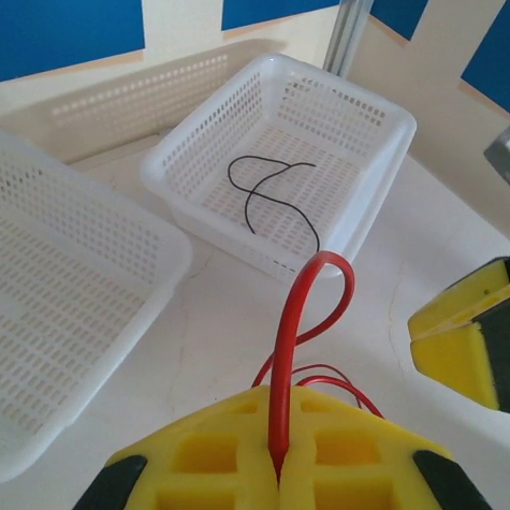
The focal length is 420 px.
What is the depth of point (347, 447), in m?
0.072
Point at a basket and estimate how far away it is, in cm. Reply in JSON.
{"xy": [347, 142], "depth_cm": 68.8}
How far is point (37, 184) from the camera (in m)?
0.480
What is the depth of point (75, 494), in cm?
37.8
